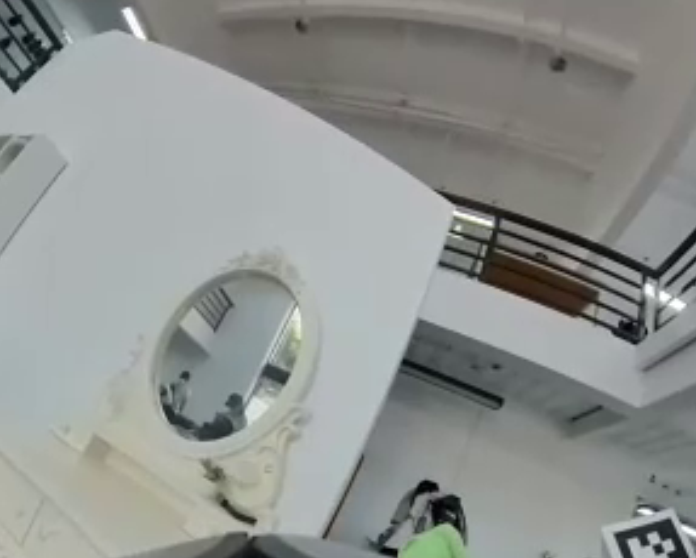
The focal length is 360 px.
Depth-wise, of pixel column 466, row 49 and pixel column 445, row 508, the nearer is pixel column 445, row 508.
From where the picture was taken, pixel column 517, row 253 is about 3.21 meters away.
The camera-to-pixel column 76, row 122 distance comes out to 2.02 meters.
